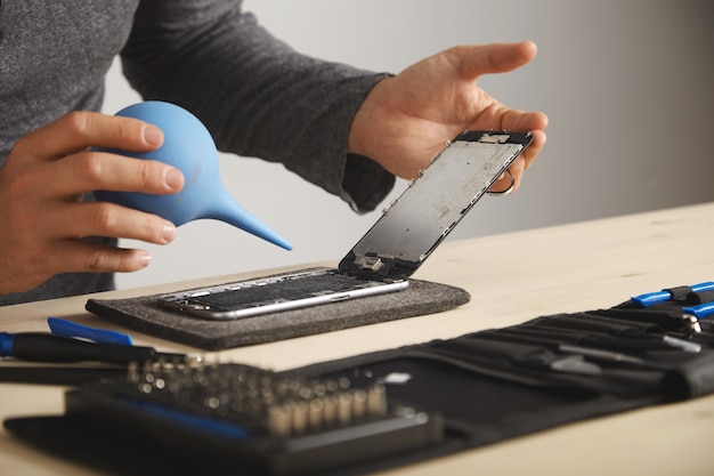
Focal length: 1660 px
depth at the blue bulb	41.4 inches.
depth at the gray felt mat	39.2 inches.
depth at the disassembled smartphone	44.9 inches.
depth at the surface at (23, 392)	35.8 inches.
